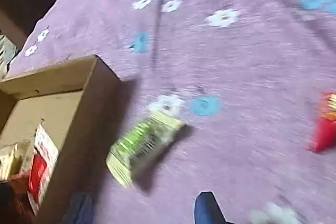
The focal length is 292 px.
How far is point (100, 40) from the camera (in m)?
0.321
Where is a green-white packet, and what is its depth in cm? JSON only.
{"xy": [145, 146], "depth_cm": 18.8}
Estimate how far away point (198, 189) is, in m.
0.168
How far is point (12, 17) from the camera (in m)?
1.225
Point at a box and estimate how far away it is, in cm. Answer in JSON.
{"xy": [69, 88], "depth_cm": 29.5}
